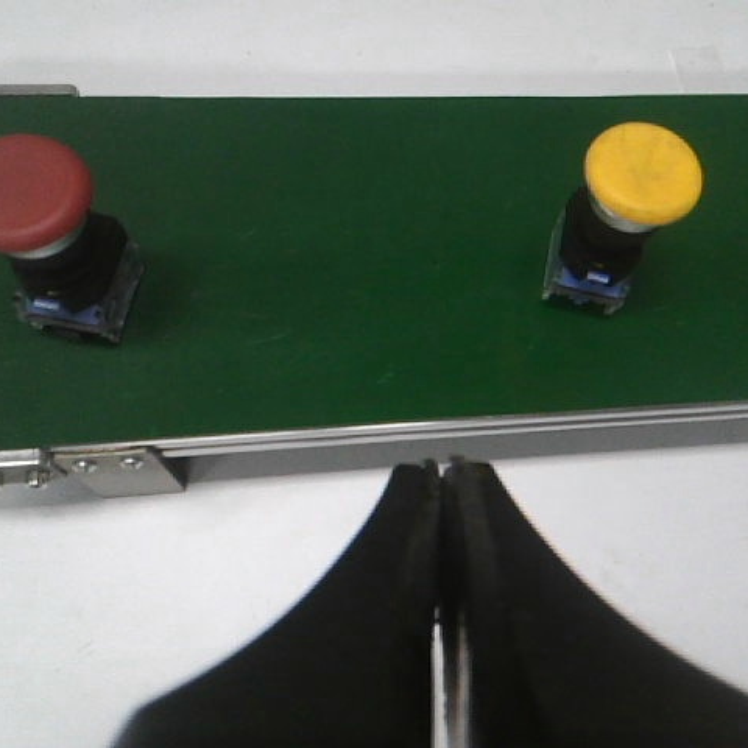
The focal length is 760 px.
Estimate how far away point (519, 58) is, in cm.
43.7
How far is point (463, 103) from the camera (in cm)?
33.5
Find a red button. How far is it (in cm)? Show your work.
Location: (19, 194)
Opposite edges: (9, 137), (28, 250)
Apparent span = sqrt((28 - 9)**2 + (250 - 137)**2) = 115 px
Real span ~ 3.5 cm
Depth = focal length * real span / apparent span = 760 * 3.5 / 115 = 23.1 cm
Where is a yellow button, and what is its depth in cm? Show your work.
Location: (642, 170)
Opposite edges: (587, 159), (700, 187)
Apparent span = sqrt((700 - 587)**2 + (187 - 159)**2) = 116 px
Real span ~ 3.6 cm
Depth = focal length * real span / apparent span = 760 * 3.6 / 116 = 23.6 cm
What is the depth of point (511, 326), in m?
0.298
